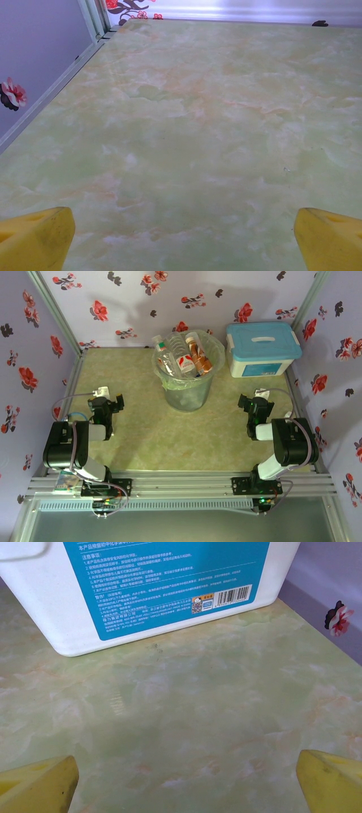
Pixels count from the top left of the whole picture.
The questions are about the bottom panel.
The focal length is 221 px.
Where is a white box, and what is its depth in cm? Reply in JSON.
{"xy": [142, 598], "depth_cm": 20.5}
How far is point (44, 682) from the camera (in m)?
0.210
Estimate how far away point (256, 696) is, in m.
0.194
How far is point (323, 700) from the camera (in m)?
0.190
